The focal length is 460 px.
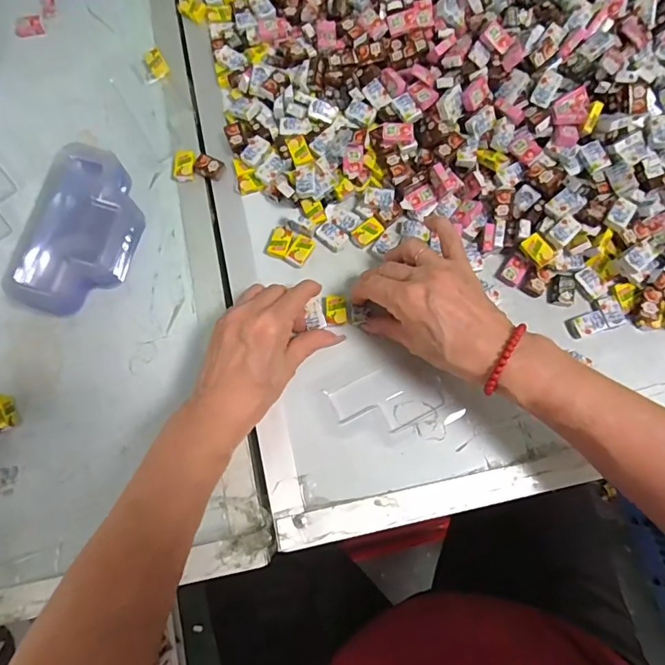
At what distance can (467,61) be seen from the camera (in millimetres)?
397

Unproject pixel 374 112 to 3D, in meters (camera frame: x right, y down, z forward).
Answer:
(0.038, -0.197, 0.415)

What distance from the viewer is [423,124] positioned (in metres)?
0.400

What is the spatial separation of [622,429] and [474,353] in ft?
0.303

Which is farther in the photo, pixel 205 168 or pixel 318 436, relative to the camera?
pixel 205 168

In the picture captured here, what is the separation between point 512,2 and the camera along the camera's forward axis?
437 millimetres

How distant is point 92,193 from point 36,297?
9.8cm

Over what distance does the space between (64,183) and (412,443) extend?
0.360 m

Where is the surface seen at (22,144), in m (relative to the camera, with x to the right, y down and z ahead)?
(-0.295, -0.179, 0.440)

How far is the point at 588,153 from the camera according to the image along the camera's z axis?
1.287ft

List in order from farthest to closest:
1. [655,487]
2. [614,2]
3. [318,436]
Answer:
[614,2] > [318,436] > [655,487]

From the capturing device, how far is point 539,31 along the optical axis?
0.409 meters

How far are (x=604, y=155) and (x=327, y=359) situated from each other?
289 mm

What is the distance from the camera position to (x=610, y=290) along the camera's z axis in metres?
0.391

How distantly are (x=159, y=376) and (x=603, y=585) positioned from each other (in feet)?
1.478

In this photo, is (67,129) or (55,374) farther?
(67,129)

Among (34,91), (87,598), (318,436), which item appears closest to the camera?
(87,598)

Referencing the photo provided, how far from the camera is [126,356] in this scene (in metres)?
0.390

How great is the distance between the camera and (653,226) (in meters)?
0.388

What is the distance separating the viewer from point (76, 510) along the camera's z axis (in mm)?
363

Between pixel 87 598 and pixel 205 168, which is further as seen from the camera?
pixel 205 168

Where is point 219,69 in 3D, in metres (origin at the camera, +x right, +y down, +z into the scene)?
(-0.109, -0.254, 0.446)

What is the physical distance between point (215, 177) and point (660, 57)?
411mm
